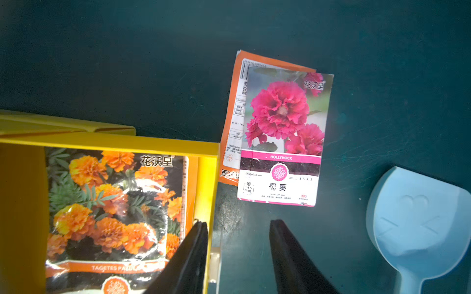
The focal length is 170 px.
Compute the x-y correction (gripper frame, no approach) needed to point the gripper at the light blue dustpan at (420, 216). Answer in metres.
0.276 metres right, 0.121 metres down.
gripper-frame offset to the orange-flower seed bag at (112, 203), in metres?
0.113 metres left, 0.024 metres down, 0.044 metres forward.
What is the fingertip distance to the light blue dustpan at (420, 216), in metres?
Around 0.323 metres.
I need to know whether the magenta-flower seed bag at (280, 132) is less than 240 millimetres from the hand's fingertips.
Yes.
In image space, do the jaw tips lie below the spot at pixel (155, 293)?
No.
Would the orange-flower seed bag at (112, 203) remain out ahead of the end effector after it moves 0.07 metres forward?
No.
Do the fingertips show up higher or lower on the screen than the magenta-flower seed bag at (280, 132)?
Lower.
